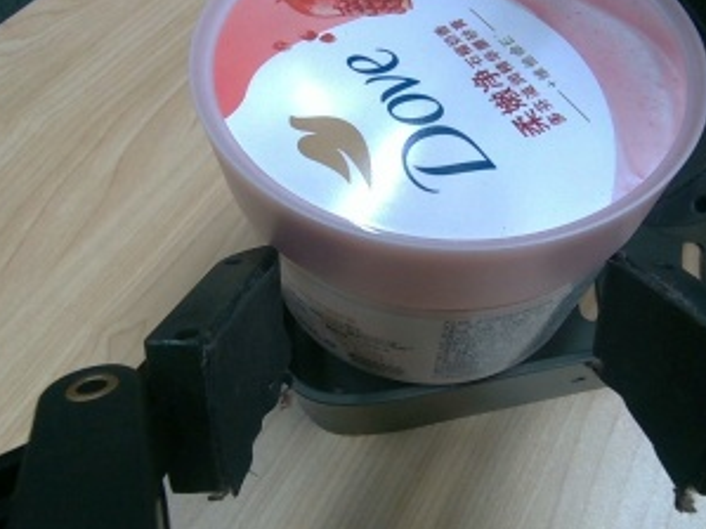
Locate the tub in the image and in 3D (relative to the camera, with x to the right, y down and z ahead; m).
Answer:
(449, 133), at (0.015, -0.020, 0.078)

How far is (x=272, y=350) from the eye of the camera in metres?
0.091

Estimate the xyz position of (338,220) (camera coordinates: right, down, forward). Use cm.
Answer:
(-0.2, -0.6, 7.3)

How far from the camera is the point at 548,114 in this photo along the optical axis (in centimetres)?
7.9

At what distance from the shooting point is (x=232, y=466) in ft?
0.255

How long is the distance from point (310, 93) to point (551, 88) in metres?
0.039

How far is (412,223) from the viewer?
7.2 centimetres

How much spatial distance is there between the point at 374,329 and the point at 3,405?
160 mm

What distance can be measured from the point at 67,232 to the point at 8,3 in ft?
4.784

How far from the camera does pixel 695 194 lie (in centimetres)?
9.1

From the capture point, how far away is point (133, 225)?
22.0cm

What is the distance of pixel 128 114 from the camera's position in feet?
0.828

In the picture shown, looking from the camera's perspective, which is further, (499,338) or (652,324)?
(499,338)

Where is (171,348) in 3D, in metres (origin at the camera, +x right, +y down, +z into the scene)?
(-0.024, 0.011, 0.070)

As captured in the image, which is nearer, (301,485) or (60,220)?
(301,485)

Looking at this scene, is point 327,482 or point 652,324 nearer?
point 652,324

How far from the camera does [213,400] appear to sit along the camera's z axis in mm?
73

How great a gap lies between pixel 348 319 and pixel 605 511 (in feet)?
0.377
